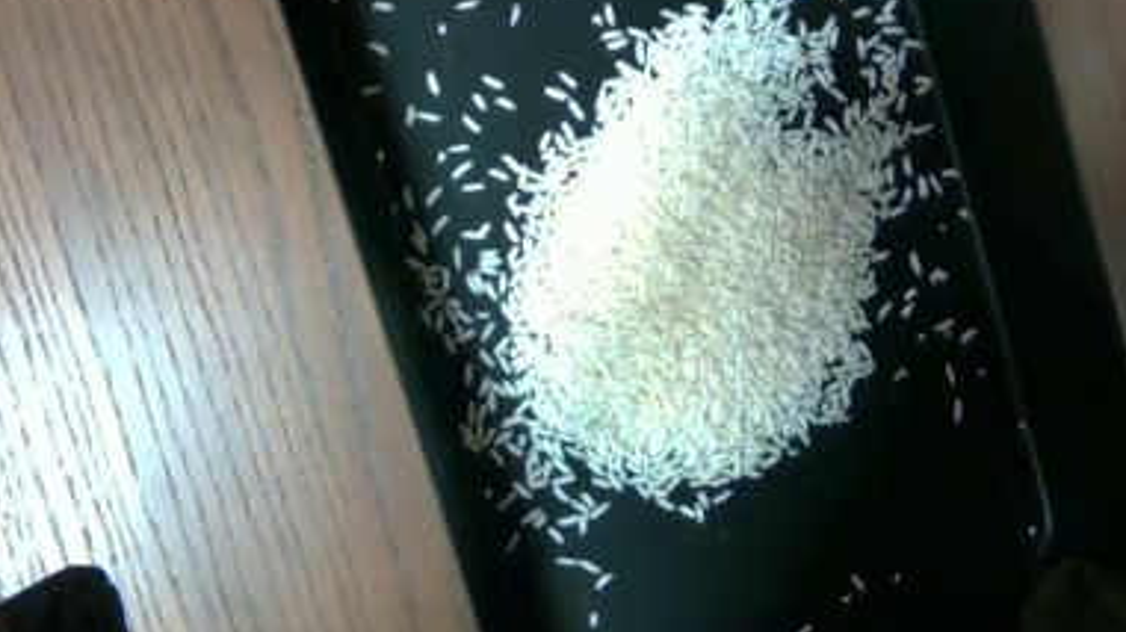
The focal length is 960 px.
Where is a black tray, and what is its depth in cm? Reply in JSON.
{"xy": [935, 506], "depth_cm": 29.1}
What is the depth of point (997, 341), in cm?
29.3
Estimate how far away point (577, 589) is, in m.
0.276
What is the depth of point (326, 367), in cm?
26.7
